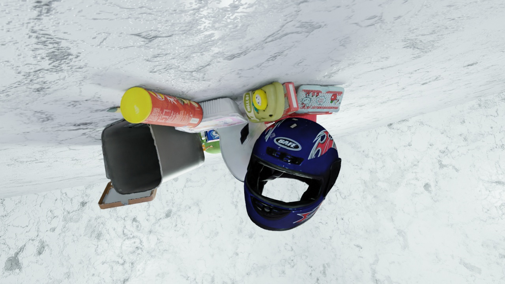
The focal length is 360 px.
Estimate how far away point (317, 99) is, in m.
1.009
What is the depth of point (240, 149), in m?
1.108
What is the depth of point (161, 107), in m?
0.765
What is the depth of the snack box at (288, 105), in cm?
98.0
